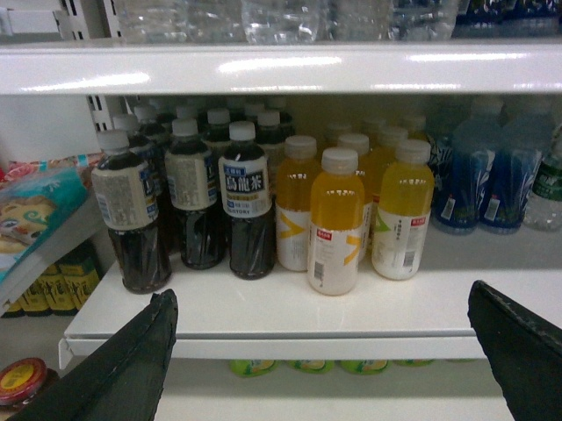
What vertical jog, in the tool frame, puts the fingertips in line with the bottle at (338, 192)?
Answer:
10.2 cm down.
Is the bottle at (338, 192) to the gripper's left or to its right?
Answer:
Right.
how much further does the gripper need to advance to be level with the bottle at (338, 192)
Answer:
28.0 cm.
